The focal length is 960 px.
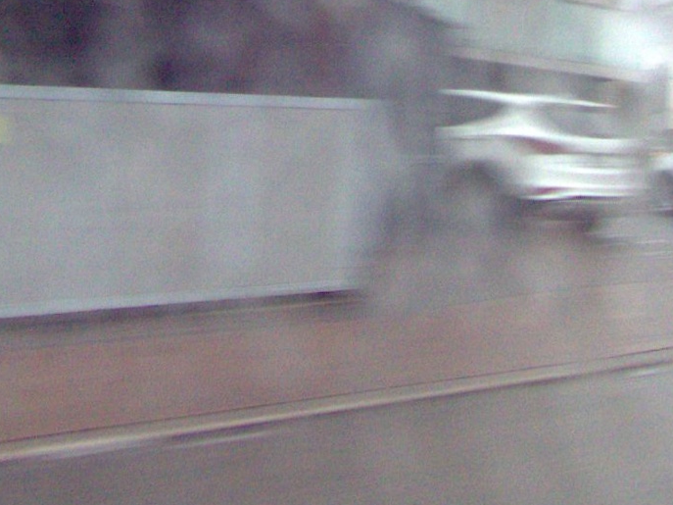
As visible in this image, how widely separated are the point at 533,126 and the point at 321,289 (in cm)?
400

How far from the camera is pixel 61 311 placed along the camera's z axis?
720 centimetres

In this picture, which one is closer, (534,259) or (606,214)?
(534,259)

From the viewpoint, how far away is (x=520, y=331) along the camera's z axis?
7433 millimetres

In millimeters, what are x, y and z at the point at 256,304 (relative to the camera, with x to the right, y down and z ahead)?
(-669, 405, 8003)

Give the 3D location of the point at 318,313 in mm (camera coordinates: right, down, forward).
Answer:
(-157, 483, 8174)

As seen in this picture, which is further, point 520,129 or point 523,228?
point 523,228

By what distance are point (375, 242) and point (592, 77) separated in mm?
12340

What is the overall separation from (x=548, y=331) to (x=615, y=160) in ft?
15.8

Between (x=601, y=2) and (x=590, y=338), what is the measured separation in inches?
564

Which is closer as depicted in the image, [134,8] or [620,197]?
[620,197]

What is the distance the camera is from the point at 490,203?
11.5 meters

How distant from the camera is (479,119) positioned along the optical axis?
11.9 meters

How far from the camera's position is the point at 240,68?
10.2 metres

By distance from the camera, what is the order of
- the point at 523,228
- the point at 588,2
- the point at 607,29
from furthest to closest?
the point at 588,2, the point at 607,29, the point at 523,228

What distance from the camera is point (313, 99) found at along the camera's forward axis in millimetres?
8142

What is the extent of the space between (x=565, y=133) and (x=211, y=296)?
208 inches

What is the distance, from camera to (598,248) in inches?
434

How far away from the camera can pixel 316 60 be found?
28.7ft

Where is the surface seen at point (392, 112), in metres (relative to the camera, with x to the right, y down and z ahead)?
(0.55, -1.34, 9.57)

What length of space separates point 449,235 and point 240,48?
3.05 m

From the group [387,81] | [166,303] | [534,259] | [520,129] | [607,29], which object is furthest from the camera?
[607,29]

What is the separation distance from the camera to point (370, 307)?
814 cm
